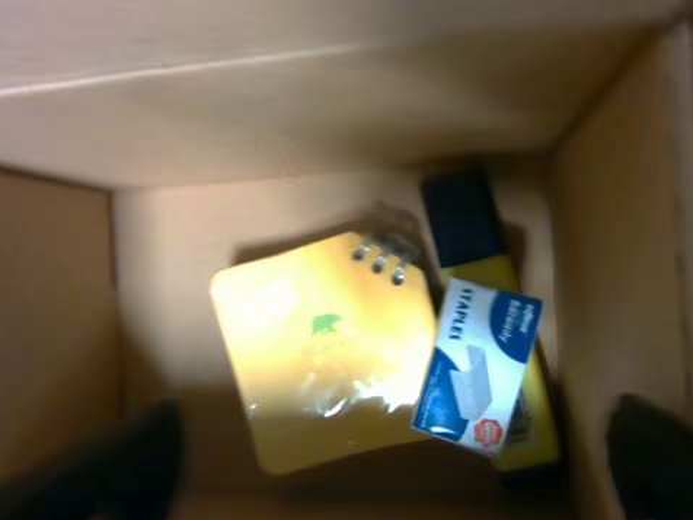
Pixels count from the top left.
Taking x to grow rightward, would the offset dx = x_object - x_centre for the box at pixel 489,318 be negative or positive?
positive
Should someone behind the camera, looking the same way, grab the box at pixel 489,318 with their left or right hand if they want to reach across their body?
left
